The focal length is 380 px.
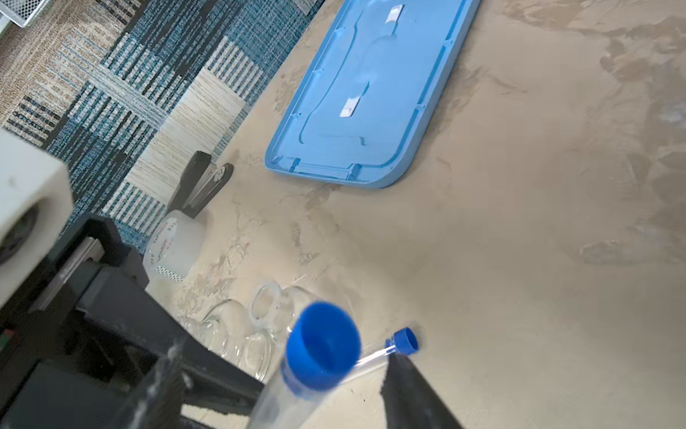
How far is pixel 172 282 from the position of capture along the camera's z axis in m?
0.574

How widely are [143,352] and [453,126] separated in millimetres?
305

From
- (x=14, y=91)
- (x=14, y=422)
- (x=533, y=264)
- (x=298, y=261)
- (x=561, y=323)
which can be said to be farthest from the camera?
(x=14, y=91)

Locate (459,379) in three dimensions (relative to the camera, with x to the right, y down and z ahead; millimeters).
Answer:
(70, 94, 269)

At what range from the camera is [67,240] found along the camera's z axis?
146 millimetres

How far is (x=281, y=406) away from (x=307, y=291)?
271 millimetres

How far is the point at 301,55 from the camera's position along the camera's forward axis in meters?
0.639

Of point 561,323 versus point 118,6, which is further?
point 118,6

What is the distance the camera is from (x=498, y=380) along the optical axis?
0.838ft

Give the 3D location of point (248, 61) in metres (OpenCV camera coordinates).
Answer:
(-0.190, -0.287, 0.713)

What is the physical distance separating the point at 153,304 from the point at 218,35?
0.650 metres

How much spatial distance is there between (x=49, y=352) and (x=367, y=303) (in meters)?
0.244

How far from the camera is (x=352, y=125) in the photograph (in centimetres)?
44.4

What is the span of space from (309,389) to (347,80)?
44.9 cm

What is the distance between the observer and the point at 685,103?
254 millimetres

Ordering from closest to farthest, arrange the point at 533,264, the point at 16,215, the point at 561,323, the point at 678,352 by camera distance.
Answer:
the point at 16,215 < the point at 678,352 < the point at 561,323 < the point at 533,264

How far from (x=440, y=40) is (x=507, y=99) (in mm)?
117

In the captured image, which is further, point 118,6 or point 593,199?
point 118,6

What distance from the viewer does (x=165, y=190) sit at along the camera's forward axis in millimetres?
719

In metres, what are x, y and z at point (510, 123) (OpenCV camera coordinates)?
(0.131, -0.070, 0.323)

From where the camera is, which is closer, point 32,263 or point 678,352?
point 32,263

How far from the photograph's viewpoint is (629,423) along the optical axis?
216mm

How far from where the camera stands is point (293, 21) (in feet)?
2.409
